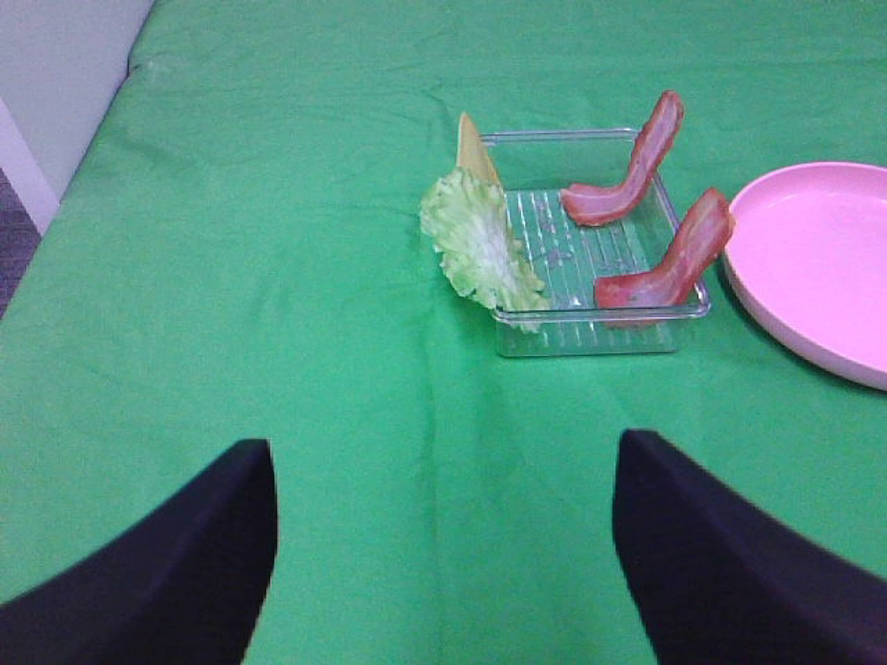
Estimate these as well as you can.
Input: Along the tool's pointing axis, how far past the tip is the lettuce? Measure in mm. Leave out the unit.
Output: 308
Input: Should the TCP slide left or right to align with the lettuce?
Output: right
